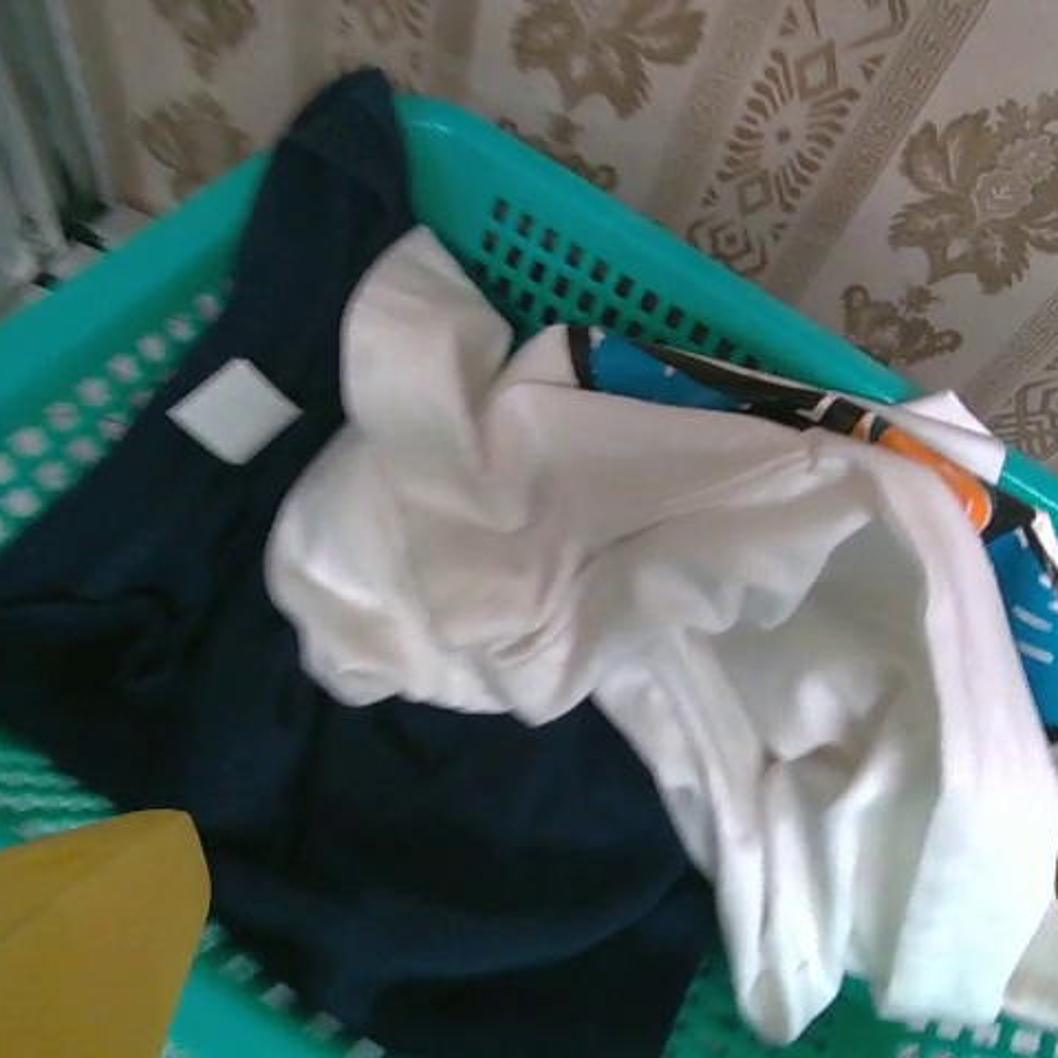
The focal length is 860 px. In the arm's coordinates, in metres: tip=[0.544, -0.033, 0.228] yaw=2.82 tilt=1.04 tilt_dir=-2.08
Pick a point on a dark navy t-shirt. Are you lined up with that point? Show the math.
Dark navy t-shirt: at (342, 860)
Going straight down, the gripper lands at: (460, 963)
Error right in the image ≈ -0.030 m
Error up in the image ≈ 0.024 m
Image right, in the arm's axes = (cos(yaw), sin(yaw)) = (cos(2.82), sin(2.82)) = (-0.949, 0.316)
Image up, in the arm's axes = (-sin(yaw), cos(yaw)) = (-0.316, -0.949)
Move = error right · image right + error up · image up = -0.030 · (-0.949, 0.316) + 0.024 · (-0.316, -0.949) = (0.021, -0.032) m
New position = tip + move = (0.544, -0.033) + (0.021, -0.032) = (0.565, -0.065) m
Distance to move = √(0.021² + (-0.032)²) = 0.038 m
Lined up (within 0.02 m)? 0.038 ≥ 0.02, so no
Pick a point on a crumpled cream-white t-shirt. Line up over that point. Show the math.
Crumpled cream-white t-shirt: at (673, 596)
Going straight down, the gripper lands at: (460, 963)
Error right in the image ≈ 0.038 m
Error up in the image ≈ 0.077 m
Image right, in the arm's axes = (cos(yaw), sin(yaw)) = (cos(2.82), sin(2.82)) = (-0.949, 0.316)
Image up, in the arm's axes = (-sin(yaw), cos(yaw)) = (-0.316, -0.949)
Move = error right · image right + error up · image up = 0.038 · (-0.949, 0.316) + 0.077 · (-0.316, -0.949) = (-0.060, -0.061) m
New position = tip + move = (0.544, -0.033) + (-0.060, -0.061) = (0.484, -0.094) m
Distance to move = √((-0.060)² + (-0.061)²) = 0.086 m
Lined up before moving (within 0.02 m)? 0.086 ≥ 0.02, so no
